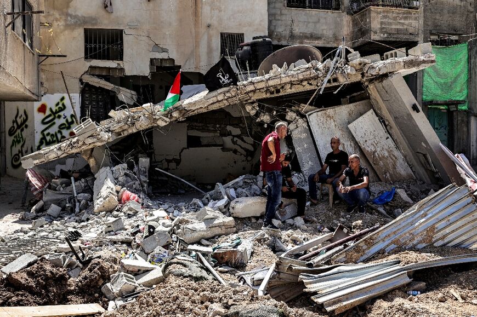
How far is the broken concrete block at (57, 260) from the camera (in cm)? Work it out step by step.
Edge pixels: (46, 259), (66, 259)
Physical size ≈ 28.1 cm
Size in the image = 66 - 46 = 20 px
Focal length ≈ 490 px
Distance = focal length * physical size / size in the image = 490 * 28.1 / 20 = 688.5 cm
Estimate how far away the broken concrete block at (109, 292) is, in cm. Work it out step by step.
Edge pixels: (104, 284), (114, 299)
Physical size ≈ 23.5 cm
Size in the image = sqrt((114 - 104)^2 + (299 - 284)^2) = 18 px
Distance = focal length * physical size / size in the image = 490 * 23.5 / 18 = 639.7 cm
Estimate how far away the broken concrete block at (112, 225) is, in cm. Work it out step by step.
Edge pixels: (104, 228), (123, 222)
Physical size ≈ 36.4 cm
Size in the image = sqrt((123 - 104)^2 + (228 - 222)^2) = 20 px
Distance = focal length * physical size / size in the image = 490 * 36.4 / 20 = 891.8 cm
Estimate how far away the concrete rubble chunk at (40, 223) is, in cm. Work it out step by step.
Edge pixels: (31, 225), (46, 221)
Physical size ≈ 30.2 cm
Size in the image = sqrt((46 - 31)^2 + (225 - 221)^2) = 16 px
Distance = focal length * physical size / size in the image = 490 * 30.2 / 16 = 924.9 cm
